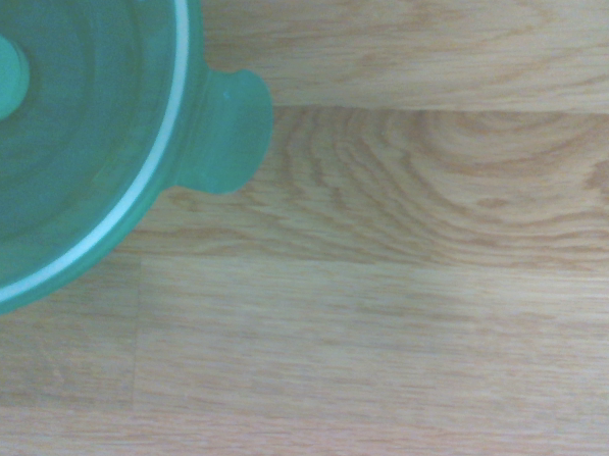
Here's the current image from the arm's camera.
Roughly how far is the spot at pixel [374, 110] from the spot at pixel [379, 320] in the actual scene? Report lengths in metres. 0.066
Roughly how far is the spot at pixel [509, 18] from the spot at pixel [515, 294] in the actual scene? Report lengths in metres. 0.084
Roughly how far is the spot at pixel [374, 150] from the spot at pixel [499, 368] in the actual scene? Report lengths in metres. 0.077
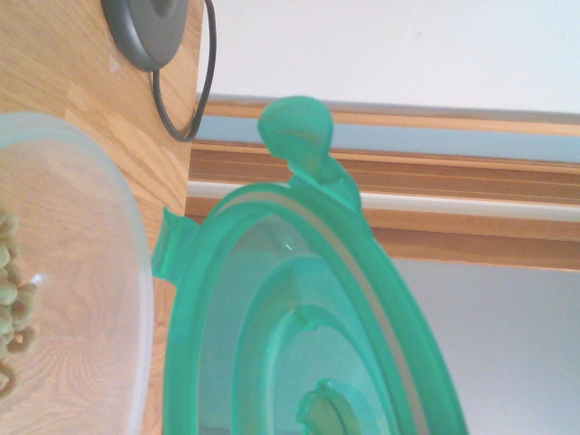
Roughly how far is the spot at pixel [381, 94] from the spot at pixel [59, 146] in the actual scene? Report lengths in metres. 0.566
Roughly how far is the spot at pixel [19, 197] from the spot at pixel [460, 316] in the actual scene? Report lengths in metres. 1.342
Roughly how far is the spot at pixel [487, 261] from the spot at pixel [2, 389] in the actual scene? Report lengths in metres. 1.360
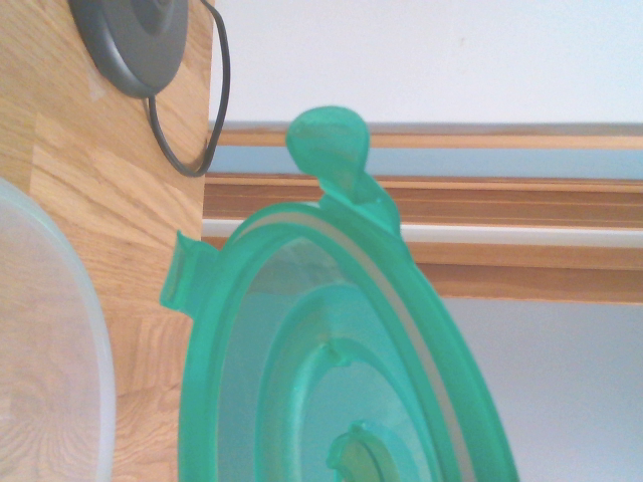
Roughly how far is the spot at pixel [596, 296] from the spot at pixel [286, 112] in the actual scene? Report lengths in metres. 0.962
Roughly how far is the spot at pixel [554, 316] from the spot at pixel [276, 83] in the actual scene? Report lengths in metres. 0.976
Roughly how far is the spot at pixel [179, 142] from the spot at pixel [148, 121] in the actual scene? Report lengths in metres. 0.056
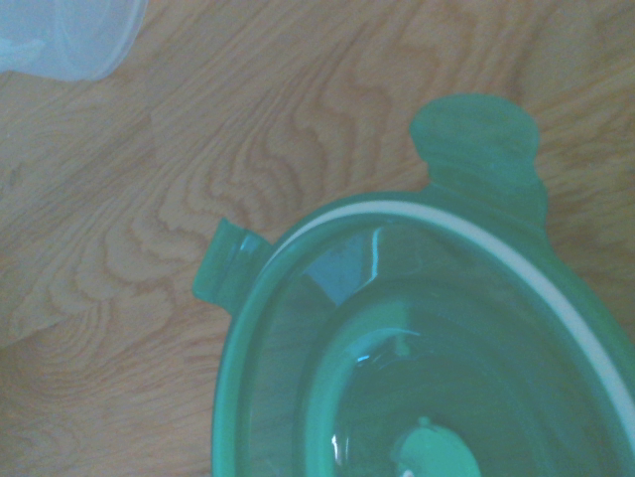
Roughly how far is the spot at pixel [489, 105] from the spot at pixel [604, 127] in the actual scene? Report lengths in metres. 0.032
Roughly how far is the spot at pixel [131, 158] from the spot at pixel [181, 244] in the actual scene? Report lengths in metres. 0.066
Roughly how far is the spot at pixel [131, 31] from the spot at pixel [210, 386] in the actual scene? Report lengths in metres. 0.188
